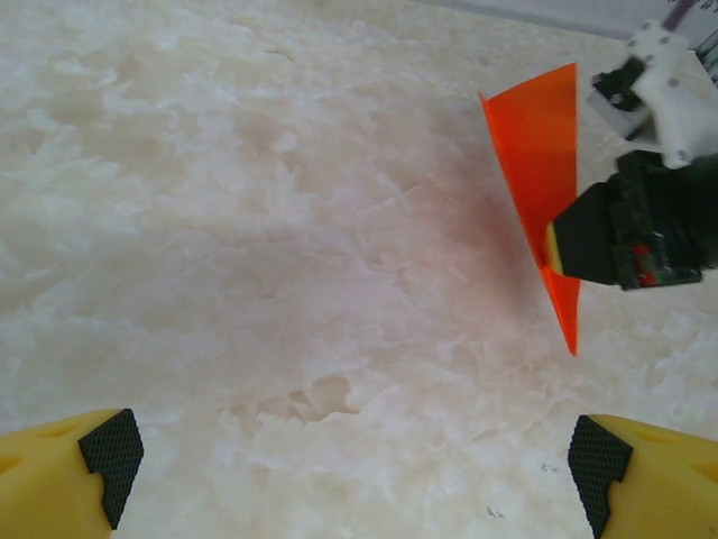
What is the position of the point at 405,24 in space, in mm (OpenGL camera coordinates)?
(58, 268, -472)

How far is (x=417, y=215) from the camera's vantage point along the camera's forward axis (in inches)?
14.32

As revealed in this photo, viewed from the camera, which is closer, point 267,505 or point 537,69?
point 267,505

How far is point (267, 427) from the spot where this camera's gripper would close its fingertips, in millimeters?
187

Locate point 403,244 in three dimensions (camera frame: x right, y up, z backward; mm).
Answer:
(41, 23, -347)

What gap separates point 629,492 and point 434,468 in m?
0.22

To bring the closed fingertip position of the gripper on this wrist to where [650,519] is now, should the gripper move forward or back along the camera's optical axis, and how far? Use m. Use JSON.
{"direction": "back", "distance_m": 0.023}

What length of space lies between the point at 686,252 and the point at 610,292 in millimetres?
184

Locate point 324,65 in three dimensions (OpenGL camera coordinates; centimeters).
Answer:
(-2.5, 19.4, -41.1)

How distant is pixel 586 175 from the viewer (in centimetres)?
44.2

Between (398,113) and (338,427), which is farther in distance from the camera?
(398,113)

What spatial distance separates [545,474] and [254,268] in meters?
0.24

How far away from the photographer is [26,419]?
0.768 ft

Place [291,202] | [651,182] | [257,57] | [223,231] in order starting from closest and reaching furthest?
[651,182]
[223,231]
[291,202]
[257,57]

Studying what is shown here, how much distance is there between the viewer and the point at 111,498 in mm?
85

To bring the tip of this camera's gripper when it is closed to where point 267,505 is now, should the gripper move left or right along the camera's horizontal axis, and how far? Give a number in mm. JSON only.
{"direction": "left", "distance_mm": 48}

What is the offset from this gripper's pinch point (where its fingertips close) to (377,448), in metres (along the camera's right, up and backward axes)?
(0.015, -0.075, -0.181)

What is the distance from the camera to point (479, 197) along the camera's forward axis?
1.281ft

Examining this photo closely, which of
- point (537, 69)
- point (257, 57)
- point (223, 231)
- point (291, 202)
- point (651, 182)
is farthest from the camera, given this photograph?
point (537, 69)

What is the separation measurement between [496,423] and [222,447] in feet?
0.59

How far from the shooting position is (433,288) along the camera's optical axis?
1.105 feet

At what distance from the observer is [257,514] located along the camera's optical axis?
243mm

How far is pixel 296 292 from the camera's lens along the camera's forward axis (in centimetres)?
30.6

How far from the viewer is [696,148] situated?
0.22 m

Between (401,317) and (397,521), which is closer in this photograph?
(397,521)

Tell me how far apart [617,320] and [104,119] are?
17.31 inches

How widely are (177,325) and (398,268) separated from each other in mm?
161
